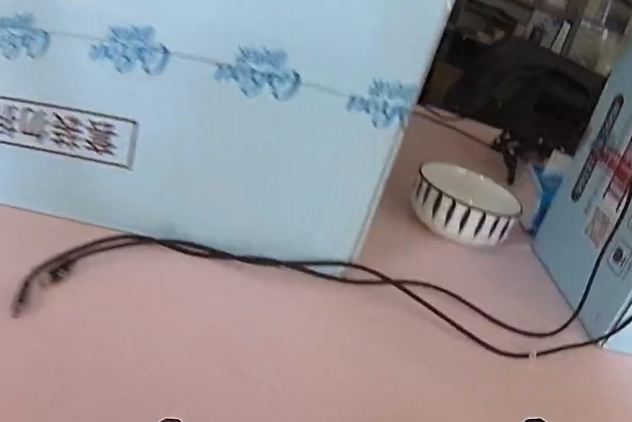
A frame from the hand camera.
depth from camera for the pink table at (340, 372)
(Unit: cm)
Maybe 35 cm.
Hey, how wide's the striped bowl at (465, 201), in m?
About 0.10 m, judging by the image.
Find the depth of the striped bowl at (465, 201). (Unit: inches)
I'd estimate 21 in.
